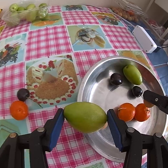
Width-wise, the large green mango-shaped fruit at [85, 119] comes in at 4.9cm.
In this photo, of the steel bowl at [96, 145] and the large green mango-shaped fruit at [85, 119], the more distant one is the steel bowl.
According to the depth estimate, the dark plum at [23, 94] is 15.9cm from the camera.
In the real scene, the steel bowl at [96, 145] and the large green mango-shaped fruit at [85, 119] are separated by 7.1cm, point to point.
